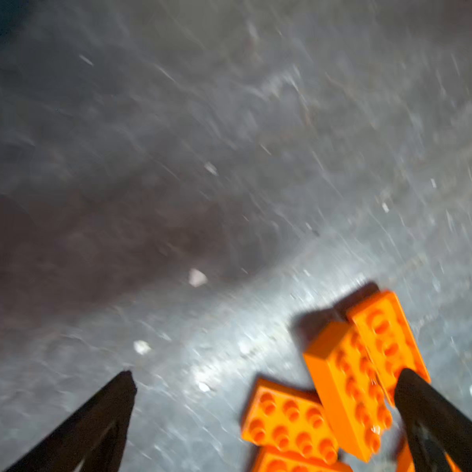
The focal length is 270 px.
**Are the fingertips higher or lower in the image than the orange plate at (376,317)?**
lower

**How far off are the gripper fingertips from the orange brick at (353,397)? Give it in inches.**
3.1 inches

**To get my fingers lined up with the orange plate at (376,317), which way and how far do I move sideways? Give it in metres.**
0.071 metres to the right

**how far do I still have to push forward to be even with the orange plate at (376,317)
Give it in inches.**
2.5 inches

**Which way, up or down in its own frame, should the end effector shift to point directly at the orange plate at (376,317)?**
down

